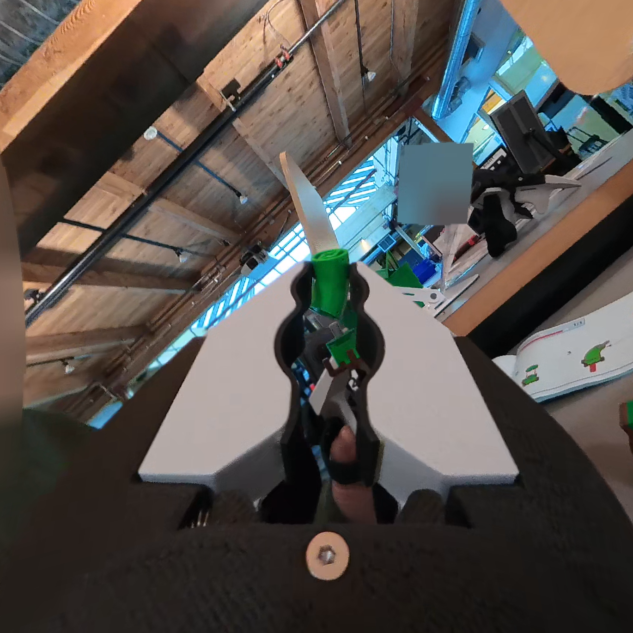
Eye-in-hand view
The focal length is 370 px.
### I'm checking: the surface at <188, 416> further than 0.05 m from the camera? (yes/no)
Yes.

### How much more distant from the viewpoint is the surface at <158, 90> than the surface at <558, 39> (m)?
1.62 m.

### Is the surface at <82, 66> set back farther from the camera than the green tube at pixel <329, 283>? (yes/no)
Yes.

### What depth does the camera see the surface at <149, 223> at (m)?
4.57 m.

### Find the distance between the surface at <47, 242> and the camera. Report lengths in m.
3.64 m.

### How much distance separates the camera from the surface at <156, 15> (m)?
1.93 m.

